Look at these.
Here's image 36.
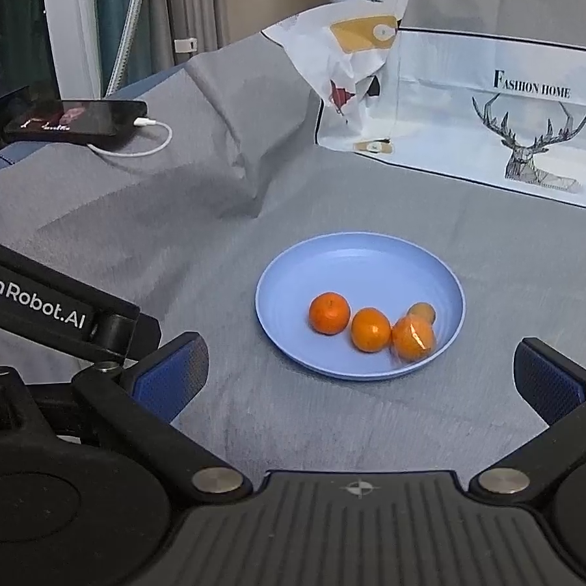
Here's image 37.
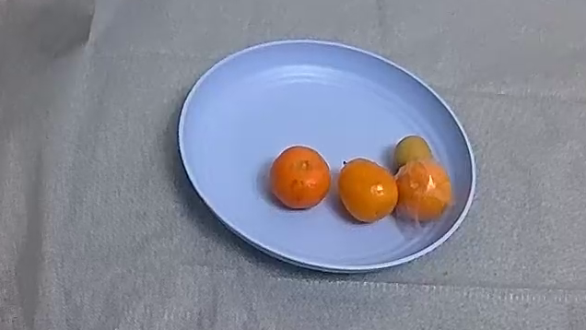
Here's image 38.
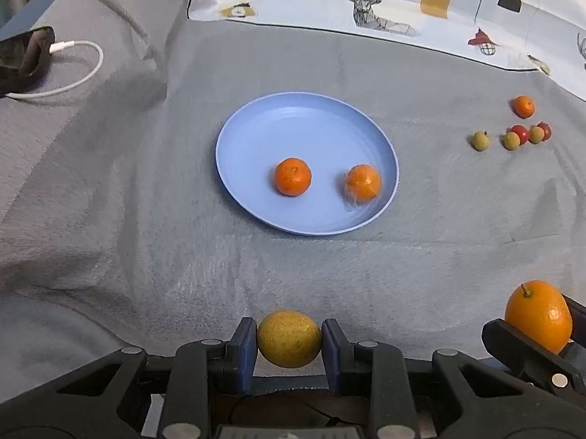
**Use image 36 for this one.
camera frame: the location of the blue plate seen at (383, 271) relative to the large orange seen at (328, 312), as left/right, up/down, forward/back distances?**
Right 0.051 metres, then up 0.029 metres, then forward 0.079 metres

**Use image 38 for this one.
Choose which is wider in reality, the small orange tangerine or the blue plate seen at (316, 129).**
The blue plate

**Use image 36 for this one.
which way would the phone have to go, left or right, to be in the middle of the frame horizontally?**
Right

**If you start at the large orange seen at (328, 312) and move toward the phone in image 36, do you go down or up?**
Up

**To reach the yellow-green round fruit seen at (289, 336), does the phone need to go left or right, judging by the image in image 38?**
Right

